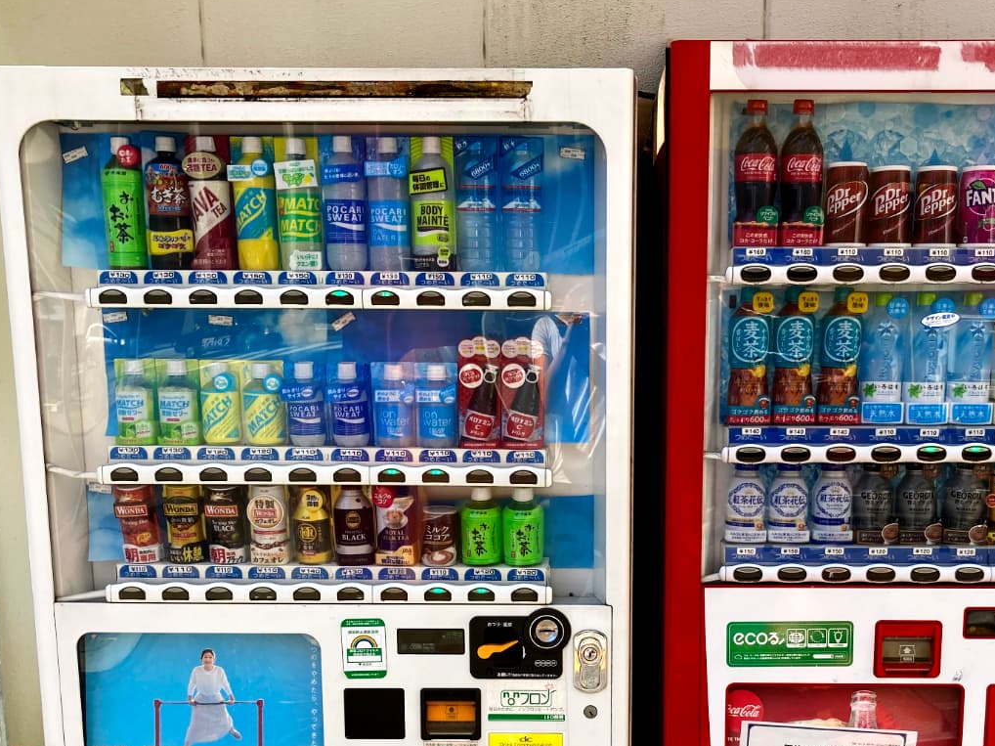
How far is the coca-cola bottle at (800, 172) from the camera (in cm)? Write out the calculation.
Opposite edges: (801, 99), (800, 247)
Actual size ~ 34.7 cm
Apparent size = sqrt((801 - 800)**2 + (247 - 99)**2) = 148 px
Focal length ~ 880 px
Depth = focal length * actual size / apparent size = 880 * 34.7 / 148 = 206.3 cm
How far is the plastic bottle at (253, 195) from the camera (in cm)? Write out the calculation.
Opposite edges: (246, 136), (262, 270)
Actual size ~ 32.1 cm
Apparent size = sqrt((262 - 246)**2 + (270 - 136)**2) = 135 px
Depth = focal length * actual size / apparent size = 880 * 32.1 / 135 = 209.2 cm
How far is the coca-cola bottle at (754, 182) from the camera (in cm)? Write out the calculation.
Opposite edges: (755, 99), (754, 247)
Actual size ~ 33.9 cm
Apparent size = sqrt((755 - 754)**2 + (247 - 99)**2) = 148 px
Depth = focal length * actual size / apparent size = 880 * 33.9 / 148 = 201.6 cm
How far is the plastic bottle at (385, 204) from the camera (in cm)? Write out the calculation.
Opposite edges: (384, 136), (391, 271)
Actual size ~ 32.3 cm
Apparent size = sqrt((391 - 384)**2 + (271 - 136)**2) = 135 px
Depth = focal length * actual size / apparent size = 880 * 32.3 / 135 = 210.5 cm
